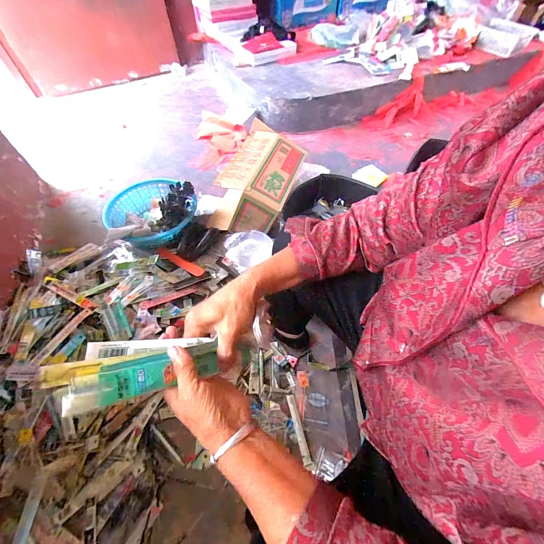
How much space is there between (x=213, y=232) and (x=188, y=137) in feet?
2.88

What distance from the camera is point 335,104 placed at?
1.28 meters

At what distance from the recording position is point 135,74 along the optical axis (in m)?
1.74

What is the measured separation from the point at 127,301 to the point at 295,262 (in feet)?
2.13

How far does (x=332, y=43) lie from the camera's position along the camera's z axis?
1567mm

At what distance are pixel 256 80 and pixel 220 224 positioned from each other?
2.969 ft

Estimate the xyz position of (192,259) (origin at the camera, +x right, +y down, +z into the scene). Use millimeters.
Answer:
(-273, -43, 897)

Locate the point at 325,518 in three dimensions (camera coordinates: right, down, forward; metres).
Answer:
(0.044, 0.202, 0.215)

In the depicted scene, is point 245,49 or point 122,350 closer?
point 122,350

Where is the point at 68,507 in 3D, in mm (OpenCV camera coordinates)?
(-449, 521, 579)

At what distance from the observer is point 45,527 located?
57.0cm

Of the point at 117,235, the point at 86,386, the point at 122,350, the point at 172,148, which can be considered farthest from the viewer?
the point at 172,148

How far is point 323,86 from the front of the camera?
1.33 m

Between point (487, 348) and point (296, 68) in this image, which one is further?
point (296, 68)

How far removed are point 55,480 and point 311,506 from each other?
71.0 cm

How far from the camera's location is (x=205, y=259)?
0.90 metres

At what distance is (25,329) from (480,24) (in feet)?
8.98

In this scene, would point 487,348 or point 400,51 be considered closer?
point 487,348

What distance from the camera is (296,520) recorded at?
0.21 m

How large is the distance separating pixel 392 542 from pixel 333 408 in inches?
18.85

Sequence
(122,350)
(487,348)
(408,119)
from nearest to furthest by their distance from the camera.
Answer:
(487,348) < (122,350) < (408,119)

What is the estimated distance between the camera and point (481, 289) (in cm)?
14.4

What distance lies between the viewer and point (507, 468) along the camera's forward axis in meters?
0.14
